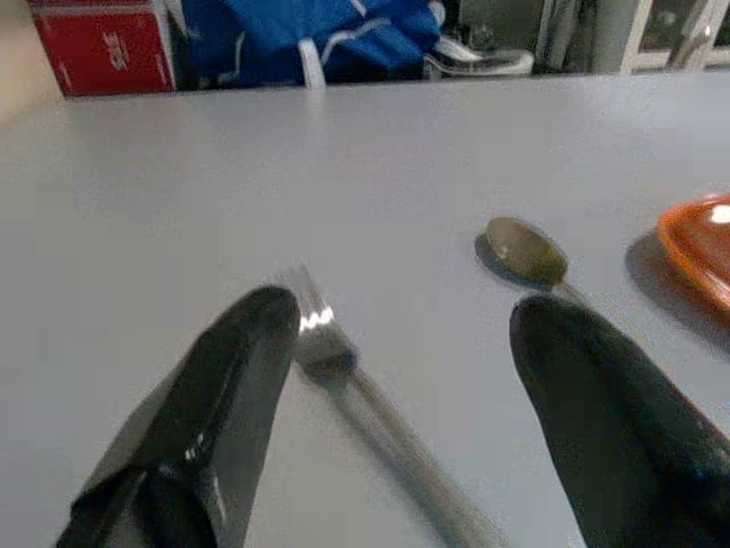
**Question:** Which object has the greater depth, the fork seen at (367, 395) or the spot at pixel (366, 70)?
**Answer:** spot at pixel (366, 70)

**Question:** Estimate the distance that separates the fork seen at (367, 395) and the spot at pixel (538, 271). Give it in cm. Digits only.
**Answer:** 12.6

**Question:** The spot at pixel (99, 37) or the spot at pixel (538, 271), farther from camera?
**Answer:** spot at pixel (99, 37)

**Question:** Say the depth of the spot at pixel (608, 288). Give it in cm. Digits only.
**Answer:** 25.4

**Question:** How far from the spot at pixel (367, 328) is the spot at pixel (322, 437) (cm)? Digits only.
**Answer:** 6.5

**Question:** Quick one: depth of the spot at pixel (367, 328) (cm)? Digits only.
**Answer:** 22.9

**Question:** What's the camera depth reading for the spot at pixel (164, 306) (cm)? Digits only.
**Answer:** 24.4

**Question:** Does the spot at pixel (322, 437) lie beyond 40 cm of the camera? Write 1 for yes and 0 for no.
**Answer:** 0

